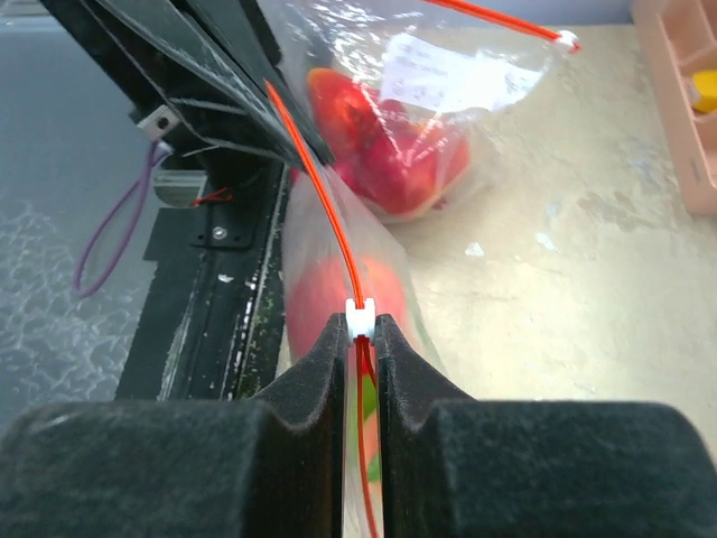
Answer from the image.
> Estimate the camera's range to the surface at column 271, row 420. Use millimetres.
34
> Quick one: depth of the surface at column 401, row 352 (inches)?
4.1
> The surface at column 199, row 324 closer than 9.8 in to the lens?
no
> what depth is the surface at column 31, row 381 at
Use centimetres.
41.2
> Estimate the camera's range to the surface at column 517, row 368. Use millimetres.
384
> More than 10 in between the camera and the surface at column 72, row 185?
yes
